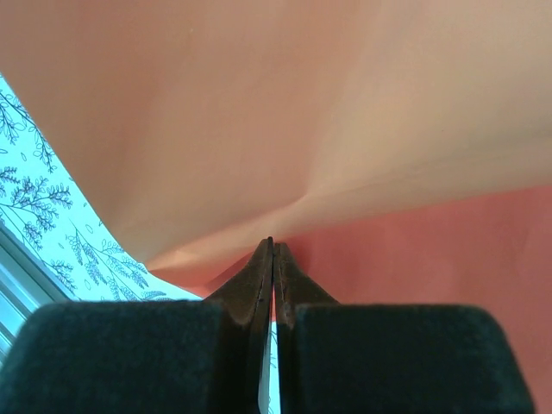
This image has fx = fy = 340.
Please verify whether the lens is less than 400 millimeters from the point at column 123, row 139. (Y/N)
Y.
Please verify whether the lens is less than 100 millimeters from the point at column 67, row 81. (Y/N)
N.
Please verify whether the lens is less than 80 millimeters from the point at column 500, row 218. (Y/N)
N.
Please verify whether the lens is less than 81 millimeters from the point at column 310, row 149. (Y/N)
N.
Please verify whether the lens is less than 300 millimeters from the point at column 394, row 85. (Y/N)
Y.
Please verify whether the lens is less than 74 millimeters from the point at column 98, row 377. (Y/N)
Y.
